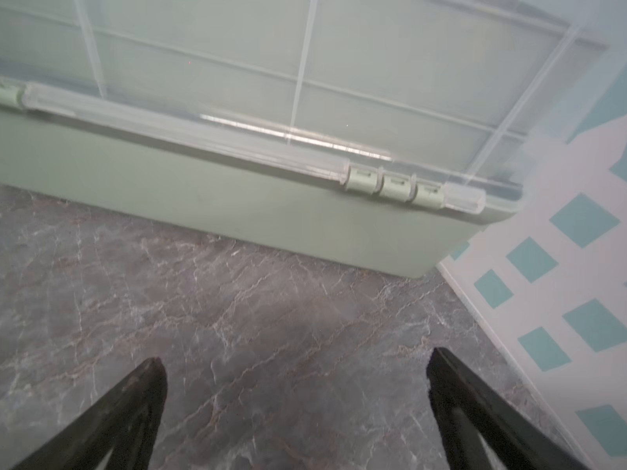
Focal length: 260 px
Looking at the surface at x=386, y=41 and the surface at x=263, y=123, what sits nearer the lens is the surface at x=386, y=41.
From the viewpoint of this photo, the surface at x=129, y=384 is seven centimetres away.
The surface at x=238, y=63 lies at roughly fourteen centimetres from the camera.
